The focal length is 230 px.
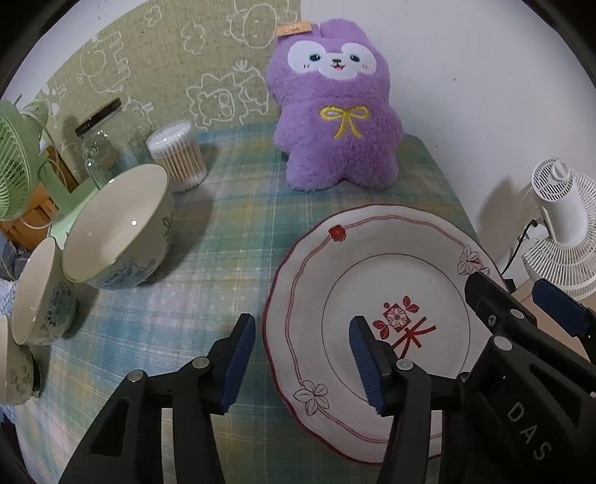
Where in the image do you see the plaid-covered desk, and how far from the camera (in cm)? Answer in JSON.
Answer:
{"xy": [231, 238], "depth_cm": 19.8}

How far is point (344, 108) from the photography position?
0.167m

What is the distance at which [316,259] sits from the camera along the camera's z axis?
149 mm

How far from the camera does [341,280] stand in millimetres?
159

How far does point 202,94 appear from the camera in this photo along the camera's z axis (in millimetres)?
249

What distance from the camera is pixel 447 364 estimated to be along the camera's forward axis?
124 millimetres

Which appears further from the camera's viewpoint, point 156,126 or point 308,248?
point 156,126

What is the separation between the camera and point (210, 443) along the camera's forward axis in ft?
0.146

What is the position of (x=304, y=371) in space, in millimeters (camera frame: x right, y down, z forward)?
(2, 60, 113)

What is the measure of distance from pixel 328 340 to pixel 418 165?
24.0cm

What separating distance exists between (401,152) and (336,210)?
0.503 feet

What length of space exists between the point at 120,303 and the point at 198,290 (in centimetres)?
9.2

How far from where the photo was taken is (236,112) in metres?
0.284

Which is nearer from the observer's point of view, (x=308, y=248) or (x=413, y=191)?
(x=308, y=248)

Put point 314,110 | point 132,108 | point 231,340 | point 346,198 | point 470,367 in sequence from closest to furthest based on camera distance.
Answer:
point 231,340, point 470,367, point 314,110, point 346,198, point 132,108

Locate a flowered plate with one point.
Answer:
(375, 327)

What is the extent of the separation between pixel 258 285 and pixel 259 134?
0.227m

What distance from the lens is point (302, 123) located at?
18.0 centimetres

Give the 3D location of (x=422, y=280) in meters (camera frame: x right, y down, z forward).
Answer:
(0.092, 0.016, 0.156)
